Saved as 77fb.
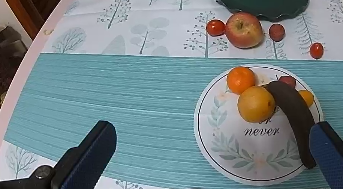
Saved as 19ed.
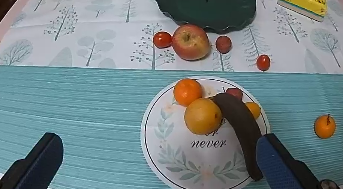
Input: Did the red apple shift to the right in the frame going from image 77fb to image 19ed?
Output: No.
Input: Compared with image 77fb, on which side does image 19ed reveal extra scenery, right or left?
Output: Right.
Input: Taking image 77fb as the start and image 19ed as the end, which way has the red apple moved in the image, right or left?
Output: Left.
